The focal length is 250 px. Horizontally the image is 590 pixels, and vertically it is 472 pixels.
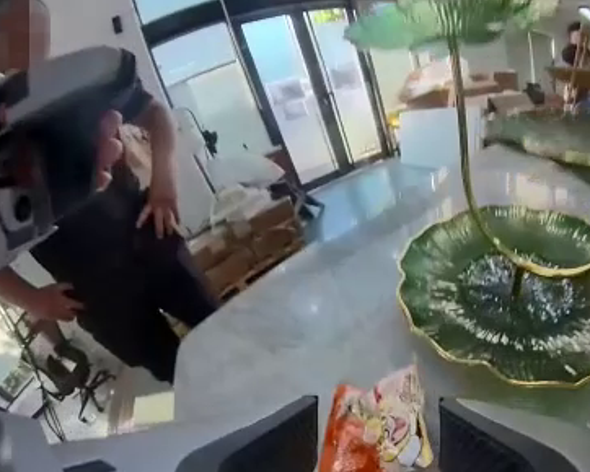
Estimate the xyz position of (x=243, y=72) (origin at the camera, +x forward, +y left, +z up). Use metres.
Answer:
(2.840, 0.693, 1.914)

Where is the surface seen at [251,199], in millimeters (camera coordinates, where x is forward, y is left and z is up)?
(1843, 308, 260)

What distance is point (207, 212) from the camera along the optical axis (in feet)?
10.00

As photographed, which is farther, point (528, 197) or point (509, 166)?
point (509, 166)

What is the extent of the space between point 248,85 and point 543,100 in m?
4.69

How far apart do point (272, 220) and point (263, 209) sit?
106 millimetres

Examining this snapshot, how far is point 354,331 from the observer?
23.5 centimetres

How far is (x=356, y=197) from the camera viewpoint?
2.77m

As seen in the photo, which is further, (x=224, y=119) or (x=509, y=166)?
(x=224, y=119)

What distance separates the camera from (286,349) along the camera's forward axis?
0.26 meters

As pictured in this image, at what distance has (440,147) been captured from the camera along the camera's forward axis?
2435 millimetres

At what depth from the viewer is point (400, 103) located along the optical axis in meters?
3.32

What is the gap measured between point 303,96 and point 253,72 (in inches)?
26.73

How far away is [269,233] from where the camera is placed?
184.4cm

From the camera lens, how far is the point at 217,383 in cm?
26.4

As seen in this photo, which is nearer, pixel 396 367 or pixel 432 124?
pixel 396 367

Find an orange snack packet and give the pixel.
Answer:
(374, 435)

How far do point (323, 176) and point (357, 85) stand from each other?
136.9 centimetres
